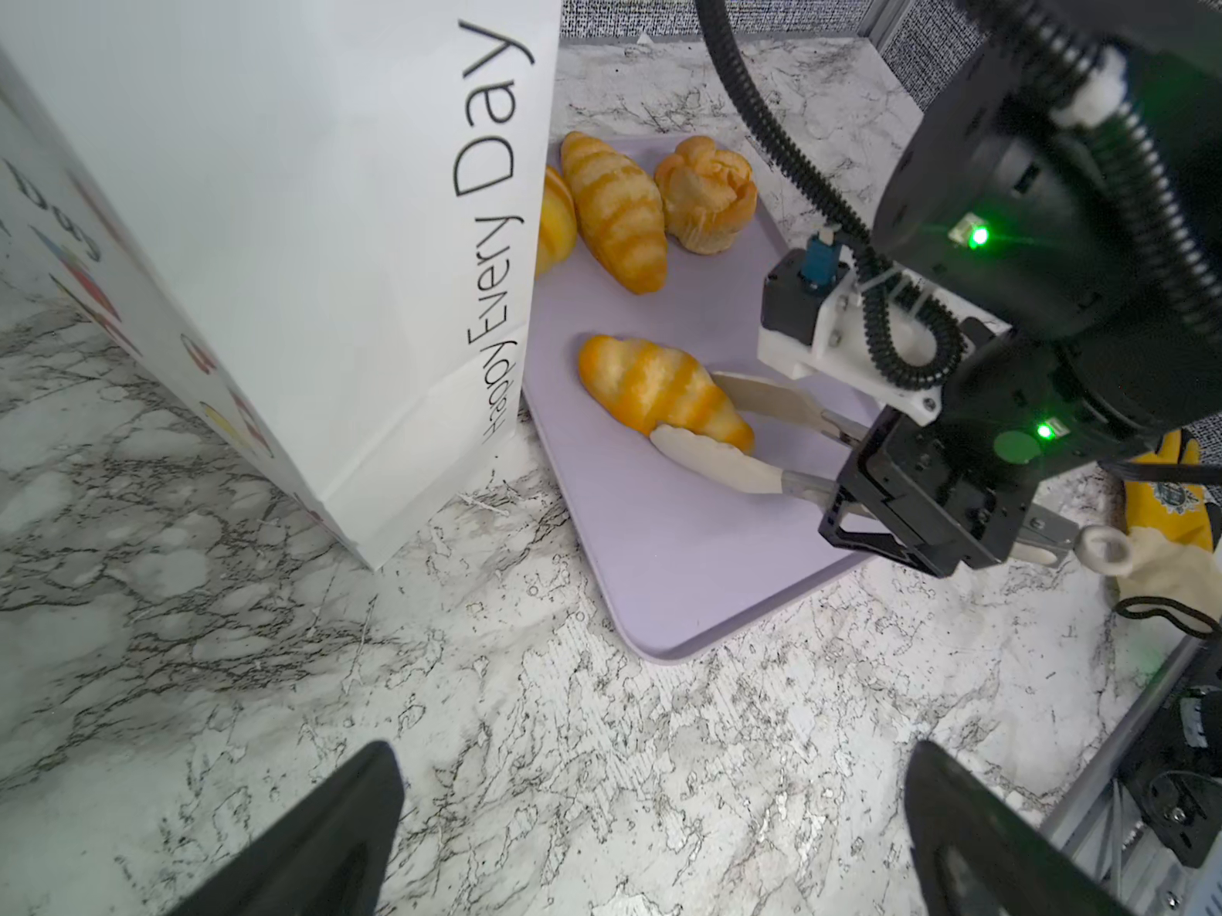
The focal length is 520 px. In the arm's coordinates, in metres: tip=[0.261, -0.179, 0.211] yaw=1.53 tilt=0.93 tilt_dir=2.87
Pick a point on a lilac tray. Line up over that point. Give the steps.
Lilac tray: at (685, 577)
Where the gripper would land: (527, 744)
Error right in the picture ≈ 0.091 m
Error up in the picture ≈ 0.089 m
Picture right, in the arm's axes = (cos(yaw), sin(yaw)) = (cos(1.53), sin(1.53)) = (0.041, 0.999)
Picture up, in the arm's axes = (-sin(yaw), cos(yaw)) = (-0.999, 0.041)
Move = error right × picture right + error up × picture up = 0.091 × (0.041, 0.999) + 0.089 × (-0.999, 0.041) = (-0.085, 0.095) m
Goal = tip + move = (0.261, -0.179) + (-0.085, 0.095) = (0.176, -0.084) m
Length of the move = √((-0.085)² + 0.095²) = 0.127 m
Lined up already (within 0.02 m)? 0.127 ≥ 0.02, so no
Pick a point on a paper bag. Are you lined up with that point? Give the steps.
Paper bag: at (287, 202)
Where the gripper would land: (527, 744)
Error right in the picture ≈ -0.078 m
Error up in the picture ≈ 0.099 m
Picture right, in the arm's axes = (cos(yaw), sin(yaw)) = (cos(1.53), sin(1.53)) = (0.041, 0.999)
Picture up, in the arm's axes = (-sin(yaw), cos(yaw)) = (-0.999, 0.041)
Move = error right × picture right + error up × picture up = -0.078 × (0.041, 0.999) + 0.099 × (-0.999, 0.041) = (-0.102, -0.074) m
Goal = tip + move = (0.261, -0.179) + (-0.102, -0.074) = (0.159, -0.253) m
Length of the move = √((-0.102)² + (-0.074)²) = 0.126 m
Lined up (within 0.02 m)? 0.126 ≥ 0.02, so no
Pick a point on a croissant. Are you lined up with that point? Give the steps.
Croissant: at (654, 391)
Where the gripper would land: (527, 744)
Error right in the picture ≈ 0.061 m
Error up in the picture ≈ 0.193 m
Picture right, in the arm's axes = (cos(yaw), sin(yaw)) = (cos(1.53), sin(1.53)) = (0.041, 0.999)
Picture up, in the arm's axes = (-sin(yaw), cos(yaw)) = (-0.999, 0.041)
Move = error right × picture right + error up × picture up = 0.061 × (0.041, 0.999) + 0.193 × (-0.999, 0.041) = (-0.190, 0.069) m
Goal = tip + move = (0.261, -0.179) + (-0.190, 0.069) = (0.071, -0.110) m
Length of the move = √((-0.190)² + 0.069²) = 0.202 m
Lined up (within 0.02 m)? 0.202 ≥ 0.02, so no
